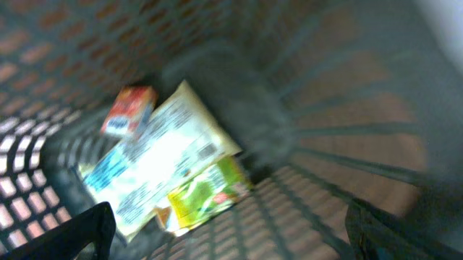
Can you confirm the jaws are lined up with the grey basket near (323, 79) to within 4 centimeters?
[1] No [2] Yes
1
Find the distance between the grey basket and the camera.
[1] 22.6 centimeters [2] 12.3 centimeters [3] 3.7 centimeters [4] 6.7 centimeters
1
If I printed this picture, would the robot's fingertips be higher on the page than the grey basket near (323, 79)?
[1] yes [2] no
2
